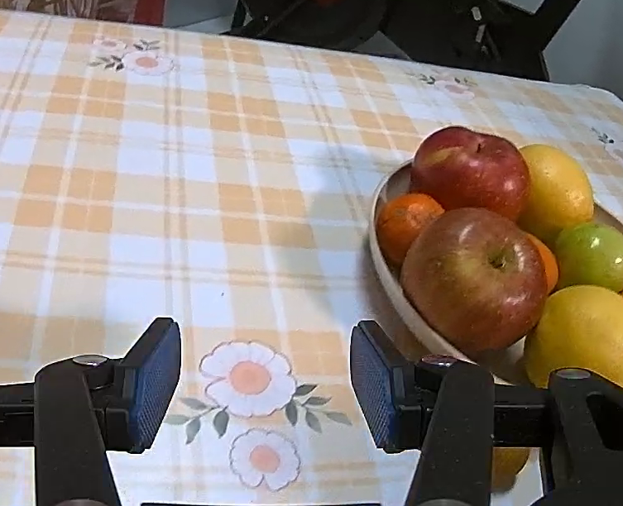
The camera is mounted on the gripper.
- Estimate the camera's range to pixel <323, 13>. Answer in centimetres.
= 138.5
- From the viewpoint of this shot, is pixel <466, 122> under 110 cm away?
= Yes.
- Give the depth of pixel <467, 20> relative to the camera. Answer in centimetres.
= 117.9
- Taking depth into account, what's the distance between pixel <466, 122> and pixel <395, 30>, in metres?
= 0.995
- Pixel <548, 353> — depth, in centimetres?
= 25.4
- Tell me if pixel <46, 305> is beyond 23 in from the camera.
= No.
